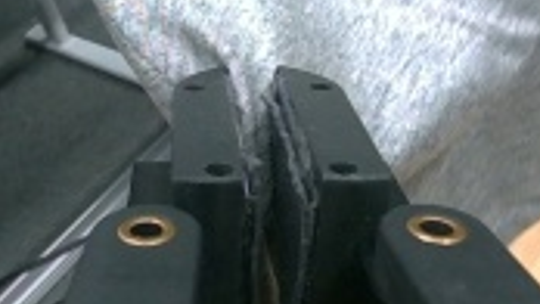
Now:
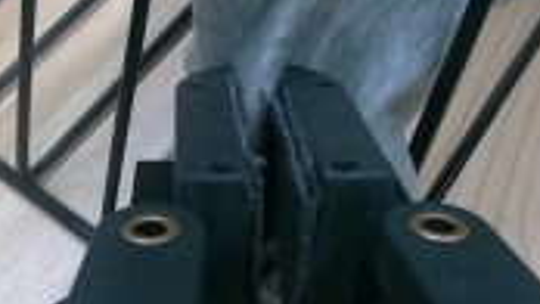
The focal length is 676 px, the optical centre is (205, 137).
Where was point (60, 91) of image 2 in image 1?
out of view
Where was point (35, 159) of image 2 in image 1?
out of view
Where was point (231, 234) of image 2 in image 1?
on the gripper
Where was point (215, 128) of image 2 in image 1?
on the gripper
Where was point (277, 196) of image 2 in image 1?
on the gripper
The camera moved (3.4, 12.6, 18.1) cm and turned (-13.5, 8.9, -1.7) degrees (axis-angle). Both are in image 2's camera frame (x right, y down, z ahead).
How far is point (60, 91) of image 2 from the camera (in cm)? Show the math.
Match in image 1: out of view, so can't triangulate
Depth ≈ 20.8 cm
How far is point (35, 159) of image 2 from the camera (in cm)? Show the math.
Match in image 1: out of view, so can't triangulate
Depth ≈ 19.6 cm
